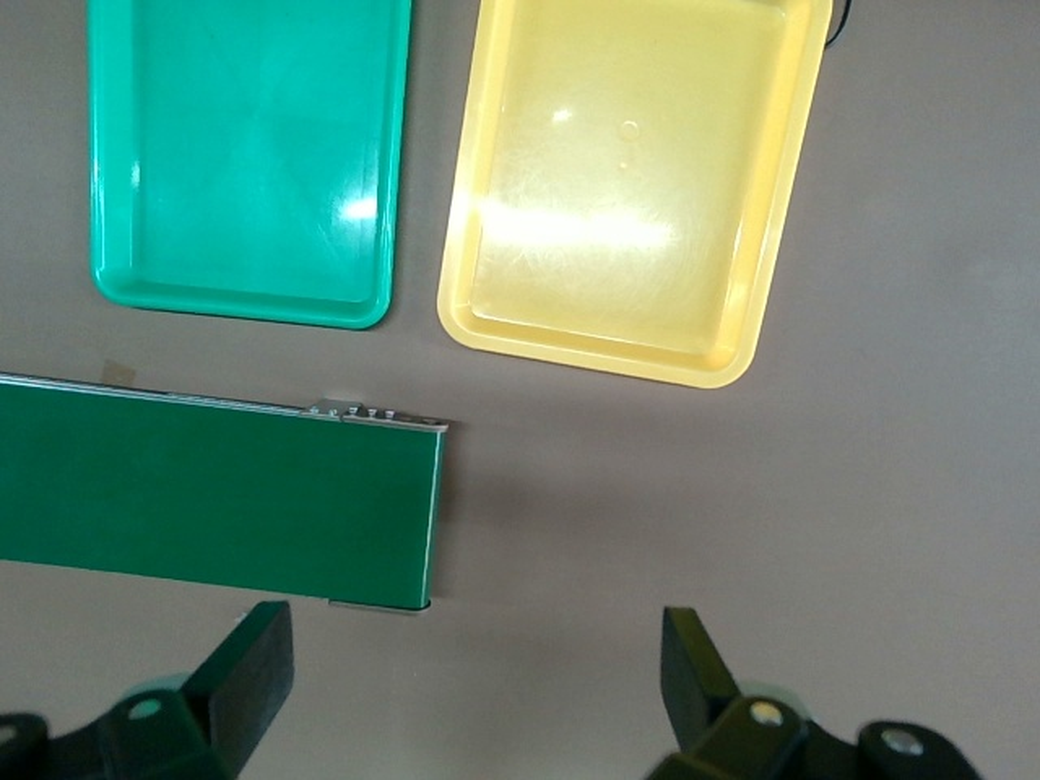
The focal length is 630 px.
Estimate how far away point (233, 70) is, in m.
0.52
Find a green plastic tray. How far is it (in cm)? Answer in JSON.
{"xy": [247, 117], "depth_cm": 52.1}
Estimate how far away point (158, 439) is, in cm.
49.2
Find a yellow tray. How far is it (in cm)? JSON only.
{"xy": [634, 129], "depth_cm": 51.6}
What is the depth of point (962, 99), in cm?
50.7
